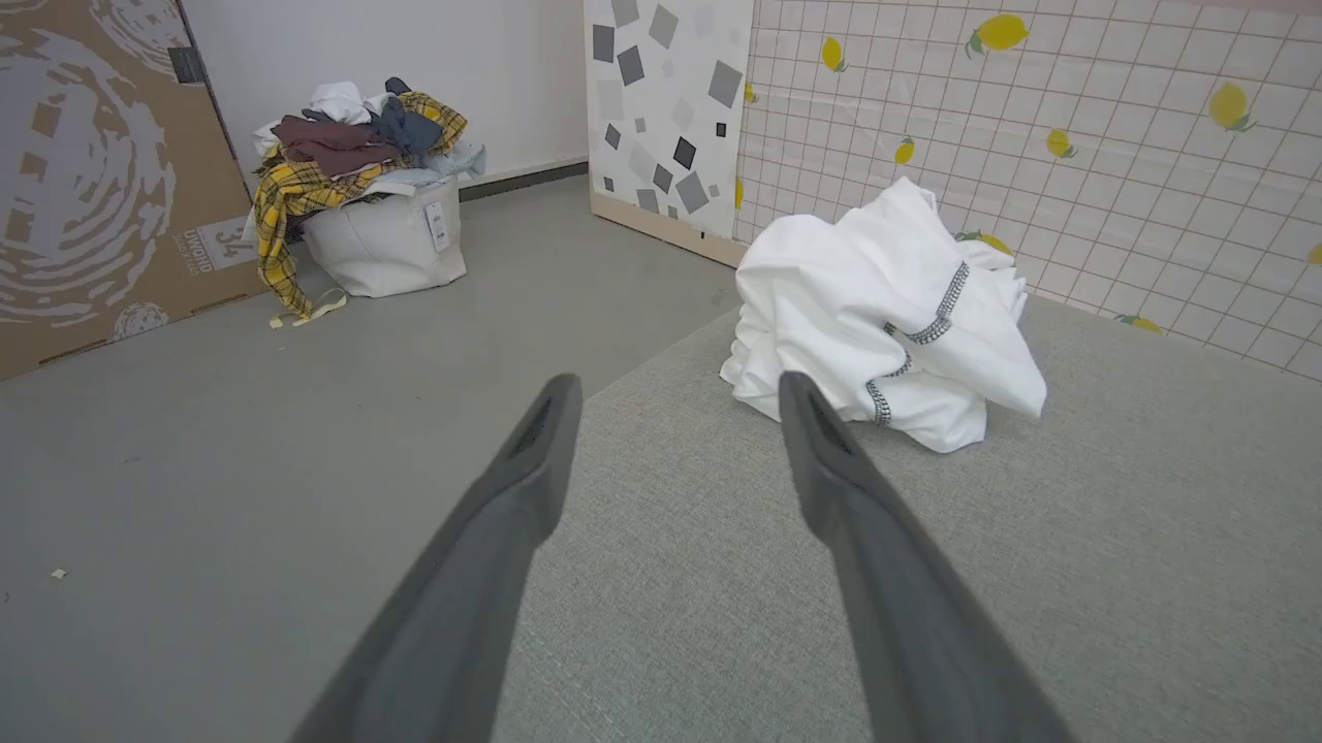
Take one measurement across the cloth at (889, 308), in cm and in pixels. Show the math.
True size ≈ 17.4 cm
Endpoints: (736, 278), (1019, 334)
Size in the image = √((1019 - 736)² + (334 - 278)²) = 288 px
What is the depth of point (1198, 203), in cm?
69.7
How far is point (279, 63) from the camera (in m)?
1.24
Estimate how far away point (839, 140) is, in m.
1.03
